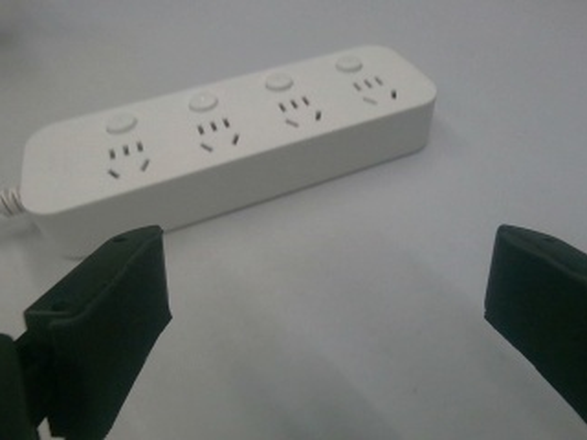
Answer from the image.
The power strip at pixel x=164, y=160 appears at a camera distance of 17.9cm.
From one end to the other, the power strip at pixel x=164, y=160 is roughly 20.3cm.
